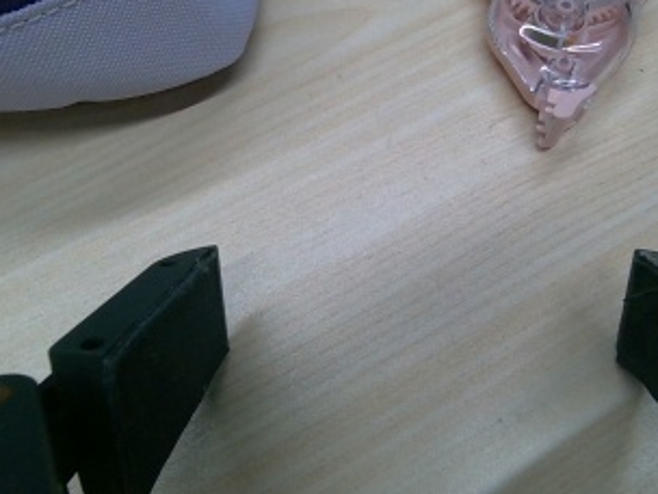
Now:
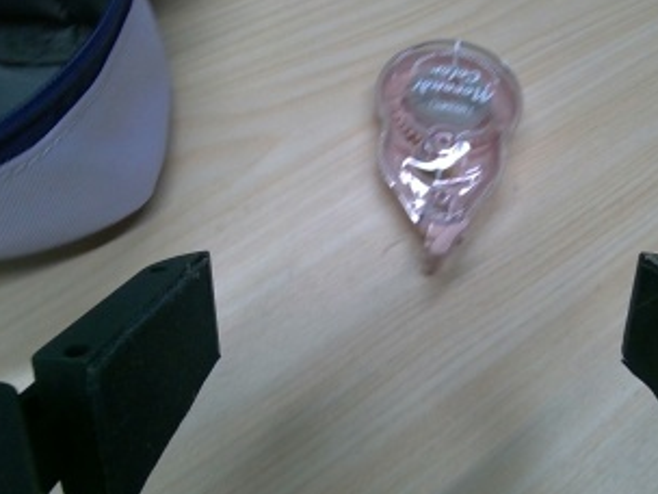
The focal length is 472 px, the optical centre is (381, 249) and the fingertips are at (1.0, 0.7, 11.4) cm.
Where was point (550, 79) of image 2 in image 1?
out of view
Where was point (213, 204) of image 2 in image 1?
[304, 72]
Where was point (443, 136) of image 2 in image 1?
[565, 0]
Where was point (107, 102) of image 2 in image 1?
out of view
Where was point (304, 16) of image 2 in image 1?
out of view
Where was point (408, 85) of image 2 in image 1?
out of view
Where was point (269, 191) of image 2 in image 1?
[365, 61]
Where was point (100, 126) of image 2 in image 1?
out of view
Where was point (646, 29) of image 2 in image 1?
out of view
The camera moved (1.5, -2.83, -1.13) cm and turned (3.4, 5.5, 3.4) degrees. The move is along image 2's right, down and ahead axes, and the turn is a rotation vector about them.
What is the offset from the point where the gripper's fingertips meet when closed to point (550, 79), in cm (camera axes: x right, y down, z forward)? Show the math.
In image 1: out of view, so can't triangulate
Estimated depth ≈ 18.9 cm
Right of the camera = (x - centre x) * depth / focal length = (550 - 381) * 18.9 / 472 = 6.8 cm
Down from the camera = (y - centre y) * depth / focal length = (79 - 249) * 18.9 / 472 = -6.8 cm
From the fingertips = (right, down, depth) - fingertips = (6.8, -6.8, 18.9) - (1.0, 0.7, 11.4) = (5.8, -7.5, 7.5) cm
Is that point where the fingertips would close? no
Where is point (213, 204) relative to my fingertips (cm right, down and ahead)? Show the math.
In image 1: (304, 72)
Lens distortion: small
Without the rotation = (304, 72) rotated by (-3.4, -5.5, -3.4) degrees = (249, 106)
Parallax in y = 106 - 204 = -98 px
Pixels from centre = 106 - 249 = -143 px
Depth = (focal length * move down - pixels from centre * move ahead) / parallax = (472 * (-2.83) - (-143) * (-1.13)) / (-98) = (-1335.76 - 161.59) / (-98) = -1497.35 / (-98) = 15.3 cm
Right of the camera = (x - centre x) * depth / focal length = (213 - 381) * 15.3 / 472 = -5.4 cm
Down from the camera = (y - centre y) * depth / focal length = (204 - 249) * 15.3 / 472 = -1.5 cm
From the fingertips = (right, down, depth) - fingertips = (-5.4, -1.5, 15.3) - (1.0, 0.7, 11.4) = (-6.4, -2.2, 3.9) cm
Is that point where the fingertips would close? no
